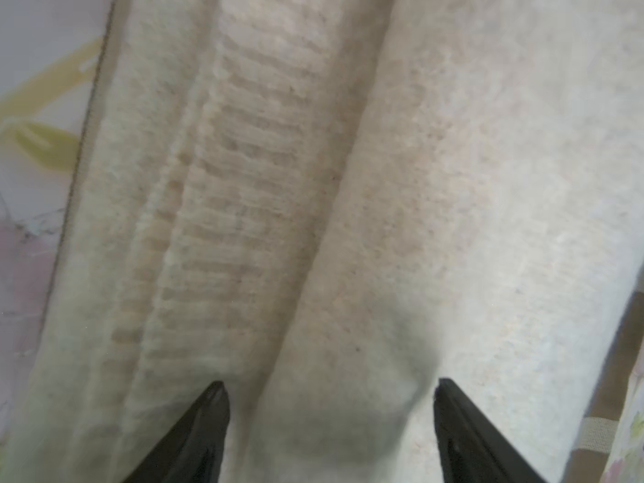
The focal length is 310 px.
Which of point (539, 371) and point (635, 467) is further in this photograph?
point (635, 467)

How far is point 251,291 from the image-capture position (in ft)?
0.322

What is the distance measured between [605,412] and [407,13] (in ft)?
1.299

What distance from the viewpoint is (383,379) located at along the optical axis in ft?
0.311

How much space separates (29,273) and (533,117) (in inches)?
6.01

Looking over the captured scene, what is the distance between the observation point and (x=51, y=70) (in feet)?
0.293

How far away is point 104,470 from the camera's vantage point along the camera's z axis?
0.093m

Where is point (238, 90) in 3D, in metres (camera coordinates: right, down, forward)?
(-0.022, -0.038, 0.080)

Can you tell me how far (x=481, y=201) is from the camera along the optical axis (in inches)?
3.19

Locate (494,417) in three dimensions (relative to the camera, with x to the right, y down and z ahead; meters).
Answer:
(0.061, 0.058, 0.110)

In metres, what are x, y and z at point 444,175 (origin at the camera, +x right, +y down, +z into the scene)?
(0.032, -0.016, 0.078)

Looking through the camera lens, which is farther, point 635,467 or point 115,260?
point 635,467

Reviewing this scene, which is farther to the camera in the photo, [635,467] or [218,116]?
[635,467]

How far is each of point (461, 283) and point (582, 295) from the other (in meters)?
0.049

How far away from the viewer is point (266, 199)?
93 mm

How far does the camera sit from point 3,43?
8.4 centimetres

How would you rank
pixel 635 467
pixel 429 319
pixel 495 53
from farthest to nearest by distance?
pixel 635 467 → pixel 429 319 → pixel 495 53

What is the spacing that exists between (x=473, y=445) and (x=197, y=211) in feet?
0.287

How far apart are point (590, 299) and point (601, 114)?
0.058 metres

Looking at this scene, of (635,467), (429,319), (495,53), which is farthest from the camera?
(635,467)

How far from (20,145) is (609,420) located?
18.30 inches

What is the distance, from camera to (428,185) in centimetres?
7.9

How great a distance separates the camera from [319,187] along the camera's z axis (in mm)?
97
